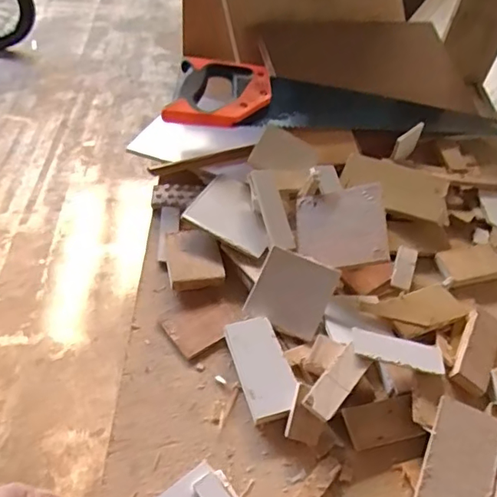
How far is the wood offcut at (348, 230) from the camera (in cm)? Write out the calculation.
Opposite edges: (296, 225), (386, 225)
True size ≈ 10.2 cm
Size in the image = 386 - 296 = 90 px
Focal length ≈ 530 px
Distance = focal length * true size / size in the image = 530 * 10.2 / 90 = 60.1 cm
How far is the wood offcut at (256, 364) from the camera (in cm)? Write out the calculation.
Opposite edges: (246, 320), (279, 418)
True size ≈ 10.1 cm
Size in the image = sqrt((279 - 246)^2 + (418 - 320)^2) = 103 px
Distance = focal length * true size / size in the image = 530 * 10.1 / 103 = 52.0 cm
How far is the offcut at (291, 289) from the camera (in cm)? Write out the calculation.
Opposite edges: (307, 257), (276, 330)
True size ≈ 8.4 cm
Size in the image = sqrt((307 - 276)^2 + (330 - 257)^2) = 79 px
Distance = focal length * true size / size in the image = 530 * 8.4 / 79 = 56.4 cm
